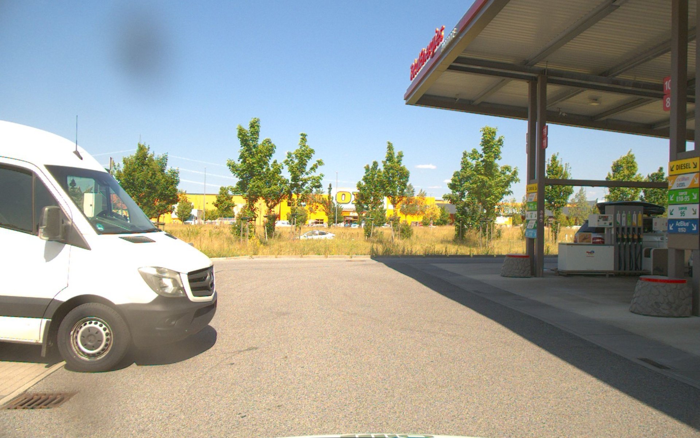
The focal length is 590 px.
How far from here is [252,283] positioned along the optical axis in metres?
14.6

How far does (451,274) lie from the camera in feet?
58.7

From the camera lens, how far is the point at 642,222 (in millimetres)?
17342

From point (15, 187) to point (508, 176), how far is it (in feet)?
91.1

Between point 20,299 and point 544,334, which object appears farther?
point 544,334

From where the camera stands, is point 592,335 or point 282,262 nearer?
point 592,335

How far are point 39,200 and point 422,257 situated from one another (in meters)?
21.4

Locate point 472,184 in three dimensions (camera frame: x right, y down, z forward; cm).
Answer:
(636, -159, 3197)

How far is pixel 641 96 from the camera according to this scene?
18.0 m

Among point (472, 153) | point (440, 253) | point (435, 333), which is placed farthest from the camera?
point (472, 153)

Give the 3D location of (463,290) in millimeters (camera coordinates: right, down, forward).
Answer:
(2485, 1637, 13545)

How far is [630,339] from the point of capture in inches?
314

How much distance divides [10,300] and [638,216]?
16.4 m

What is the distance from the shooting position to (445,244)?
32486 millimetres

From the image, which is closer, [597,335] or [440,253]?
[597,335]

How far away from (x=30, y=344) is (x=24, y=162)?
1.82 metres

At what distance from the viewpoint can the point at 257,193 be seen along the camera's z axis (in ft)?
98.9

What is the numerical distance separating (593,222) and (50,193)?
15.2m

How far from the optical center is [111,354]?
6144 mm

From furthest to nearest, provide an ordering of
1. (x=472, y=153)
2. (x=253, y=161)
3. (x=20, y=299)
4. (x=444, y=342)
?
1. (x=472, y=153)
2. (x=253, y=161)
3. (x=444, y=342)
4. (x=20, y=299)

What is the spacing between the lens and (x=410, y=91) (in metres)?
21.6

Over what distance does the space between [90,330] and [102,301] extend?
33cm

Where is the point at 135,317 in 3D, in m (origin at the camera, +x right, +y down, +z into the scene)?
(-2.27, 1.00, 6.07)
